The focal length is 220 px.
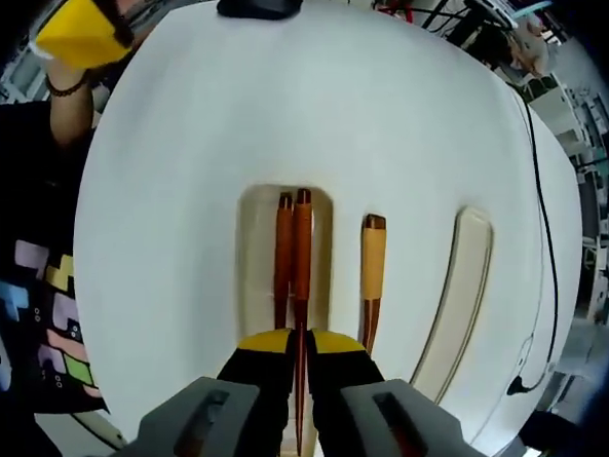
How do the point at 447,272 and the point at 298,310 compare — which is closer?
the point at 298,310

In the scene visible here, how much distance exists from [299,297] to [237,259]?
4.4 centimetres

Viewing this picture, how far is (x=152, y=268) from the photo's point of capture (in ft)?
0.402

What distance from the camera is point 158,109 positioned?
0.130 metres

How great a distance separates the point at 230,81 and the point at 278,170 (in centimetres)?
9.1

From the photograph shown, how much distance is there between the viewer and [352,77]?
0.490 ft

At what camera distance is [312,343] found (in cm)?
8.6

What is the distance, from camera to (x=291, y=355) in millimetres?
84

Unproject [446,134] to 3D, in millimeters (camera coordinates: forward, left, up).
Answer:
(156, -132, 88)

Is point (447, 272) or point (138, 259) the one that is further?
point (447, 272)

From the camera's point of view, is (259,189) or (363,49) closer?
(259,189)

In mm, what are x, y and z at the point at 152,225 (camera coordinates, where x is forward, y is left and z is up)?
(124, 106, 2)

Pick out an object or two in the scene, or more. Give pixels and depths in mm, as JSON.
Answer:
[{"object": "open cutlery case", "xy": [253, 253], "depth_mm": 130}, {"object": "white table", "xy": [284, 110], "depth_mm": 140}, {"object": "wooden chopstick", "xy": [301, 294], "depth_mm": 124}, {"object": "case lid", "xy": [458, 294], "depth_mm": 146}]

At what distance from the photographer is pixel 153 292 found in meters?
0.121

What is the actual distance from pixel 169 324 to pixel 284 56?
0.758 ft

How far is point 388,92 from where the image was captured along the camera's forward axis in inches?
5.99

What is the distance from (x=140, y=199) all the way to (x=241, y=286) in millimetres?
99

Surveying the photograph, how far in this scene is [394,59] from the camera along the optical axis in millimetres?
158
